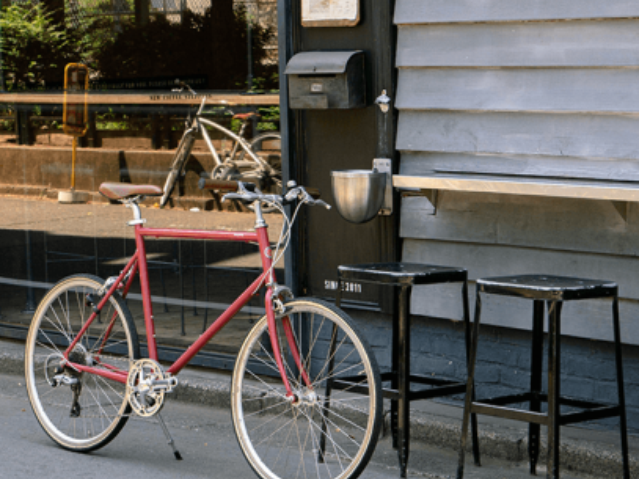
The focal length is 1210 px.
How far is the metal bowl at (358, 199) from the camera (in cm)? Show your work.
Opposite edges: (331, 190), (385, 190)
Actual span ~ 24.5 cm
Span in pixels = 385 - 331 = 54 px
Distance from the camera = focal length * actual span / span in pixels = 1210 * 24.5 / 54 = 549.0 cm
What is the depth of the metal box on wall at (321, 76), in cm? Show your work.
Opposite edges: (285, 74), (365, 74)
Actual span ~ 38.1 cm
Span in pixels = 365 - 285 = 80 px
Distance from the camera = focal length * actual span / span in pixels = 1210 * 38.1 / 80 = 576.3 cm
